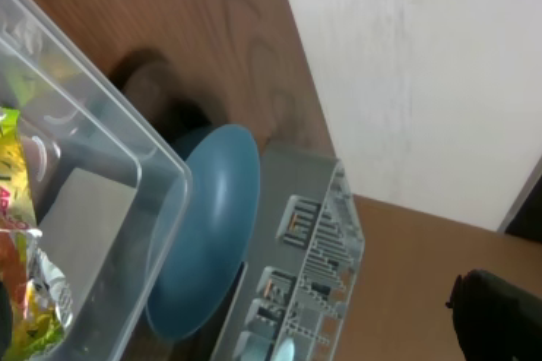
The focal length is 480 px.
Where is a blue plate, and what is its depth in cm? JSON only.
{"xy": [219, 151], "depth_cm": 47.7}
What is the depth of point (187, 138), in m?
0.40
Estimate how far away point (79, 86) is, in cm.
21.1
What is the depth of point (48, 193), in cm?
31.1
